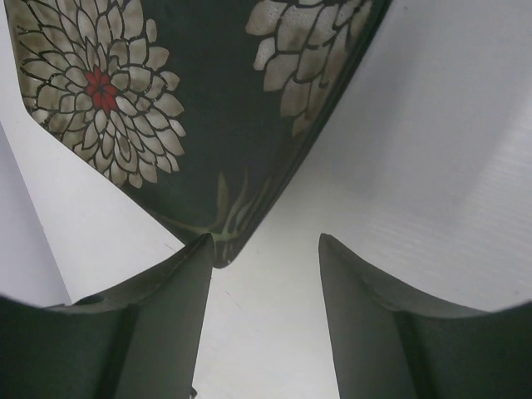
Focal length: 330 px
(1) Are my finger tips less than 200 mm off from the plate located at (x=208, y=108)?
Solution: yes
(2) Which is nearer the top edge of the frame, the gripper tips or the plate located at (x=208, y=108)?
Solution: the plate located at (x=208, y=108)
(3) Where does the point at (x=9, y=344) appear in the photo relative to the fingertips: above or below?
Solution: below
